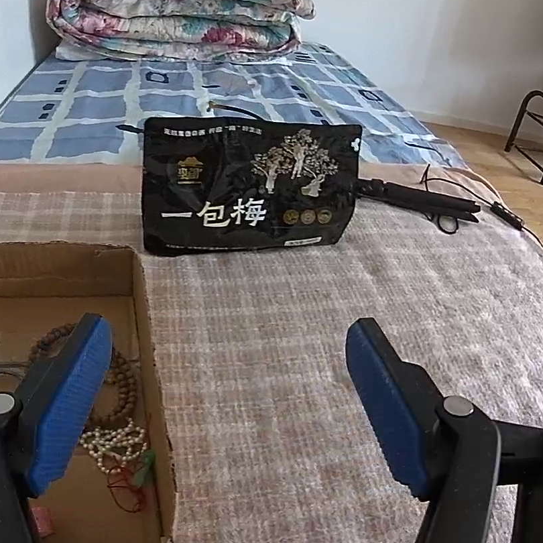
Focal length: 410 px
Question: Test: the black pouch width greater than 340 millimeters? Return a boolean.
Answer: False

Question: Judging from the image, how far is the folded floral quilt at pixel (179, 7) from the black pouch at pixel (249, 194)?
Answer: 812 millimeters.

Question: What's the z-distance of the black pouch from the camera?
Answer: 432 millimeters.

